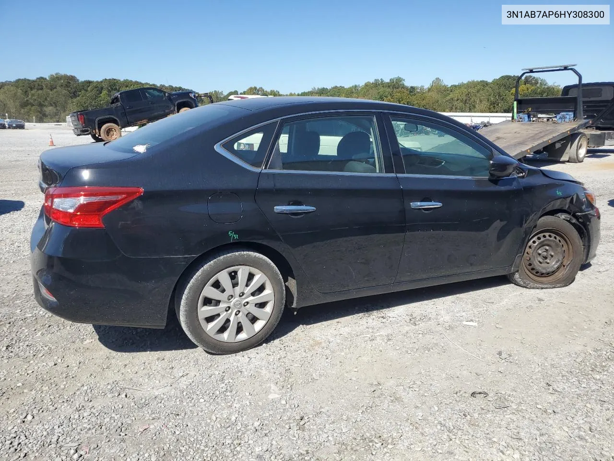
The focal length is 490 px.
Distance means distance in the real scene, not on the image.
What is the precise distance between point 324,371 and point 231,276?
864mm

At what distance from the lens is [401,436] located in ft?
8.43

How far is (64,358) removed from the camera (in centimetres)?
330

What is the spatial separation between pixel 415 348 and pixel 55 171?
2.64 m

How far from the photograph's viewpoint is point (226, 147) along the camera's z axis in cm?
324

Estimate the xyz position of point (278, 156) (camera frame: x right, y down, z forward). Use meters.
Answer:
(-0.19, -0.51, 3.37)

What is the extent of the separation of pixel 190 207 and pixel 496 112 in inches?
1981

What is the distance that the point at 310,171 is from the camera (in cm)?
345

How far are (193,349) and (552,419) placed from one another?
228 centimetres

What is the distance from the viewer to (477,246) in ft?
13.4

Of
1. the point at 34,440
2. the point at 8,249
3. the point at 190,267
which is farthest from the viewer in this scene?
the point at 8,249

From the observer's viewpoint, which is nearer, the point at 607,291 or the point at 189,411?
the point at 189,411

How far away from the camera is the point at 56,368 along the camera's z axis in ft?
10.4

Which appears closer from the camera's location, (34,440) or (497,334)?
(34,440)

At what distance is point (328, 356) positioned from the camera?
3.38 metres

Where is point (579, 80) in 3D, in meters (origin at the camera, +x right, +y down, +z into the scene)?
(7.18, -3.95, 13.02)

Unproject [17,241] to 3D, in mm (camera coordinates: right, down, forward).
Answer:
(-3542, 132, 6031)

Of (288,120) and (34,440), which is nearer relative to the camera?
(34,440)

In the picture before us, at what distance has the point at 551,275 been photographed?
463 cm

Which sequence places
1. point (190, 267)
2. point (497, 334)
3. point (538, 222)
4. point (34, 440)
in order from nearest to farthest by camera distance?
point (34, 440) → point (190, 267) → point (497, 334) → point (538, 222)

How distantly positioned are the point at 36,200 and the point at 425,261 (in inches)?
291

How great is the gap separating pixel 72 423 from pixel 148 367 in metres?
0.65

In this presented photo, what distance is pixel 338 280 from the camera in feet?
11.9
